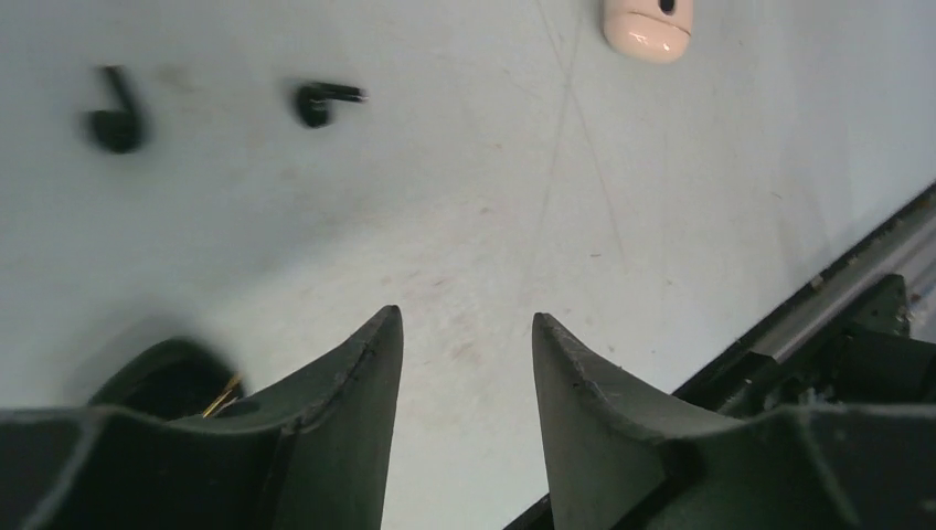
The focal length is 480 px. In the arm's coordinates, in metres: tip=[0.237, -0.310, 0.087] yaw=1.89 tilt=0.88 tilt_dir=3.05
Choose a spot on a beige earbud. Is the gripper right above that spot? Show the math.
Beige earbud: at (648, 24)
Spot straight below the gripper: (390, 289)
Gap right in the picture ≈ 0.131 m
Gap up in the picture ≈ 0.133 m
Picture right, in the arm's axes = (cos(yaw), sin(yaw)) = (cos(1.89), sin(1.89)) = (-0.314, 0.949)
Picture up, in the arm's axes = (-sin(yaw), cos(yaw)) = (-0.949, -0.314)
Move = gap right × picture right + gap up × picture up = 0.131 × (-0.314, 0.949) + 0.133 × (-0.949, -0.314) = (-0.167, 0.083) m
Goal = tip + move = (0.237, -0.310) + (-0.167, 0.083) = (0.070, -0.227) m
Distance to move = √((-0.167)² + 0.083²) = 0.186 m
Lined up (within 0.02 m)? 0.186 ≥ 0.02, so no
